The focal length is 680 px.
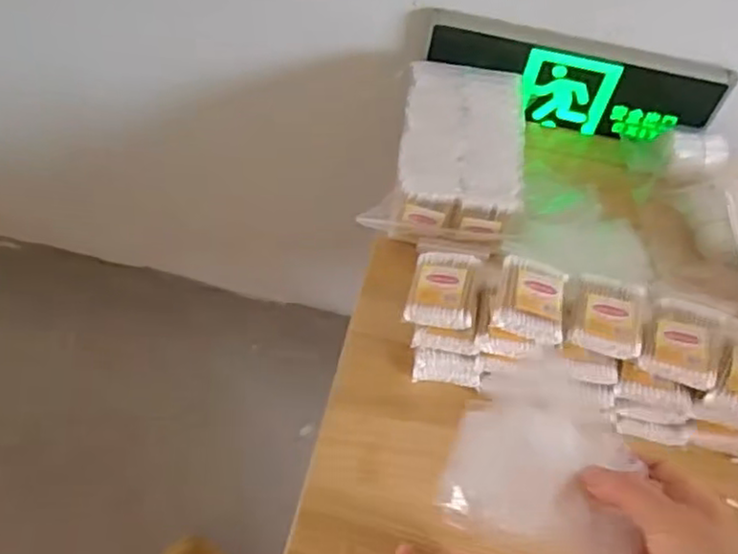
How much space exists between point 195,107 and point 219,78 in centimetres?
9.7

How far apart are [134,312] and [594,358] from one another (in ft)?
2.954

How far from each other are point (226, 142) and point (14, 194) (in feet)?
1.717

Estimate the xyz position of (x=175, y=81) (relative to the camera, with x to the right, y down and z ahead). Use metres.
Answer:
(-0.477, -0.481, 1.681)

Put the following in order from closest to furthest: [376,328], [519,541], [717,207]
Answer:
1. [519,541]
2. [376,328]
3. [717,207]

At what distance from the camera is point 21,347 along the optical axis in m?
1.174

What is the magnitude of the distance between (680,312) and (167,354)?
90.7 cm

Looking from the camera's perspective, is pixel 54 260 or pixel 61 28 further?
pixel 61 28

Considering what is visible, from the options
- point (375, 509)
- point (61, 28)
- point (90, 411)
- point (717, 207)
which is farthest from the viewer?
point (61, 28)

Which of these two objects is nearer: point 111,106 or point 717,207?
point 717,207

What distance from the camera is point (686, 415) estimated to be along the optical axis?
0.560 meters

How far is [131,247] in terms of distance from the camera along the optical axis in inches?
68.79

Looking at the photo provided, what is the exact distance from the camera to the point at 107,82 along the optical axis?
1.586m

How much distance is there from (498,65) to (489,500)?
53.8cm

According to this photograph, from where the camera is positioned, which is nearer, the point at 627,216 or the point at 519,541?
the point at 519,541

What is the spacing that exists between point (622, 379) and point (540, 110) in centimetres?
38.3

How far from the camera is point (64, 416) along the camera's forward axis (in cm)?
117.4

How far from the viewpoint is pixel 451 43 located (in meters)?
0.781

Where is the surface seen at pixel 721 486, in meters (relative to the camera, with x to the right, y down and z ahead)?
(0.294, 0.175, 0.577)

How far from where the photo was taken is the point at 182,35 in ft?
5.417

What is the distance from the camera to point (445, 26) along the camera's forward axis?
0.772m

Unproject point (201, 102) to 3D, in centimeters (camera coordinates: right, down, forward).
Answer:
(-42.8, -44.7, 174.2)

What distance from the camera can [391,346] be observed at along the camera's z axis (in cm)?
62.8
